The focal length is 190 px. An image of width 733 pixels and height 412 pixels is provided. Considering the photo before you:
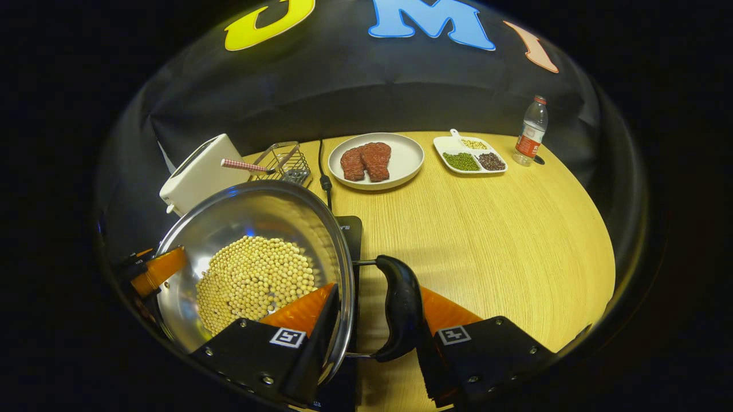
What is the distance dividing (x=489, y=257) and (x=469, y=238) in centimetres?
4.7

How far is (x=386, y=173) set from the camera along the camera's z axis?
1.118ft

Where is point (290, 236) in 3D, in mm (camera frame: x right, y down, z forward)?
(-89, 33, 194)

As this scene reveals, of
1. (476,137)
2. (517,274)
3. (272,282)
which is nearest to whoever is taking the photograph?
(272,282)

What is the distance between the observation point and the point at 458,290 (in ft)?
0.655

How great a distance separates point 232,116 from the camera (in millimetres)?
371

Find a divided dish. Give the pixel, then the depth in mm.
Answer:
(470, 156), 356 mm

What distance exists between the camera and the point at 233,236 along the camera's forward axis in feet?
0.649

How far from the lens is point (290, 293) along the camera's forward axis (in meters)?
0.155

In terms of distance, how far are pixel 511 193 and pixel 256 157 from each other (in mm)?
706

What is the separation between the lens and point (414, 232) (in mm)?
273

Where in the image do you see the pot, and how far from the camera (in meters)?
(257, 217), 0.198 meters

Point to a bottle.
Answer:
(531, 130)

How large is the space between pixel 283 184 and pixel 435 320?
0.184 m

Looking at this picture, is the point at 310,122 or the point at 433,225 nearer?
the point at 433,225

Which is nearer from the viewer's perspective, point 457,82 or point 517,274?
point 517,274

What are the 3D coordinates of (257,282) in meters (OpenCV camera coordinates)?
(-0.123, 0.091, 0.162)

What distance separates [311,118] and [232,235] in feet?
1.321

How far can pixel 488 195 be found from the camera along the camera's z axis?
293 millimetres

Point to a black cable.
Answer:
[326, 177]

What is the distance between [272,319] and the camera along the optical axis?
0.074 m
